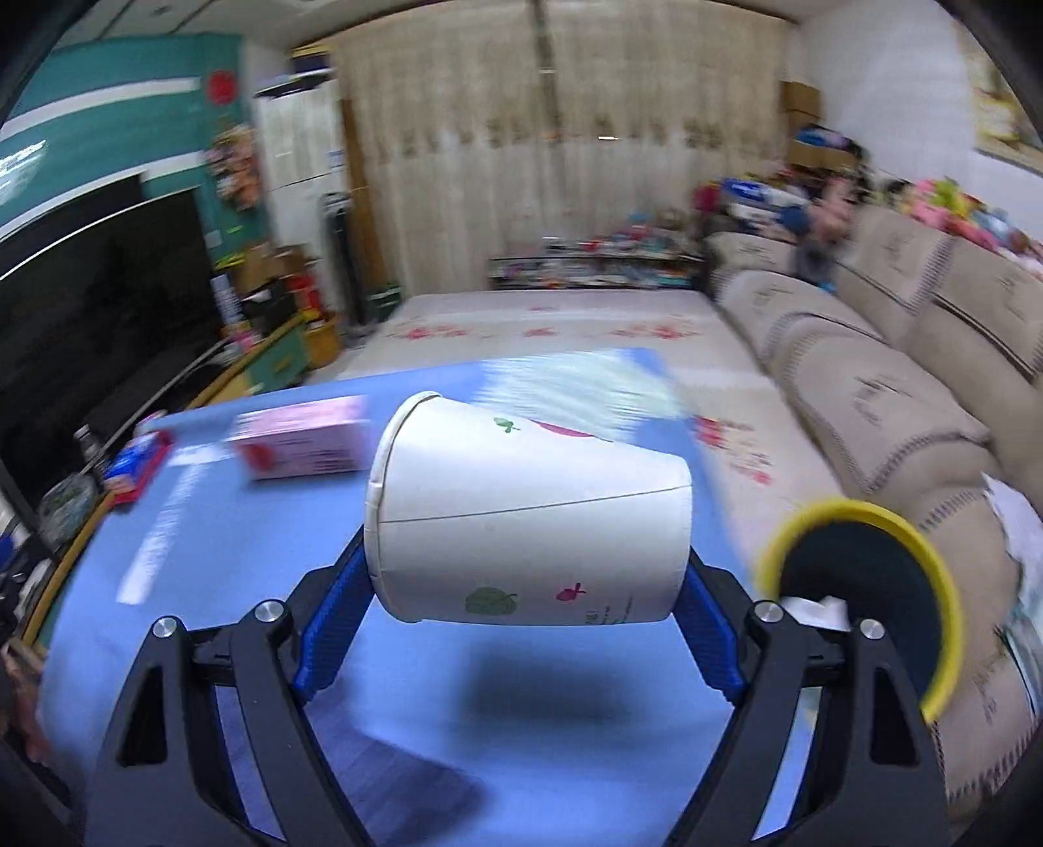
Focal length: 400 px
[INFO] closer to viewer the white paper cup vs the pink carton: The white paper cup.
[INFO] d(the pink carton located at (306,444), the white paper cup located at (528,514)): 25 cm.
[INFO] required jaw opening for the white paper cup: 6 cm.
